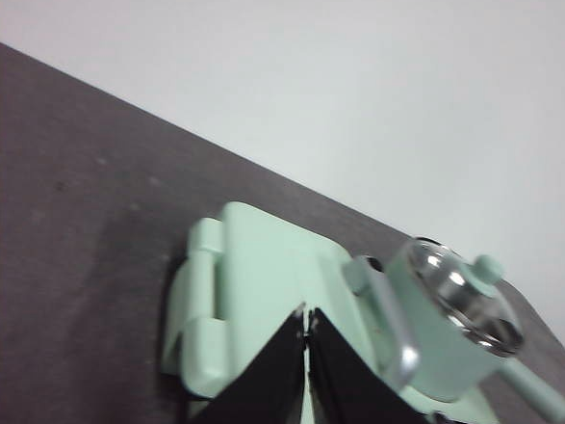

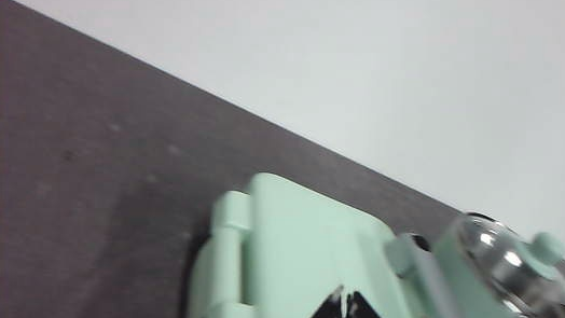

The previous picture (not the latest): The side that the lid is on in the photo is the right.
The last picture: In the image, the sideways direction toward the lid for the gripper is right.
